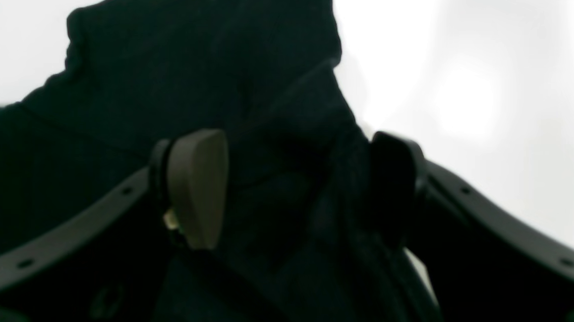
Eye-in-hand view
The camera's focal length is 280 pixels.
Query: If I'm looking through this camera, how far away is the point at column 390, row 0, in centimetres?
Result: In this image, the depth of the point at column 390, row 0 is roughly 14.1 cm.
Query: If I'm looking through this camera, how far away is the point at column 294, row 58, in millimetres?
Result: The point at column 294, row 58 lies at roughly 123 mm from the camera.
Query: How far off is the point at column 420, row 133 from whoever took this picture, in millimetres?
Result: The point at column 420, row 133 appears at a camera distance of 126 mm.
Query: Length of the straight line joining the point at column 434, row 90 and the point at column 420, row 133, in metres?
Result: The distance from the point at column 434, row 90 to the point at column 420, row 133 is 0.022 m.
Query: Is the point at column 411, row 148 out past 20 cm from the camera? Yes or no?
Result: No.
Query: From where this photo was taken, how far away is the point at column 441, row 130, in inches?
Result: The z-distance from the camera to the point at column 441, row 130 is 4.9 in.
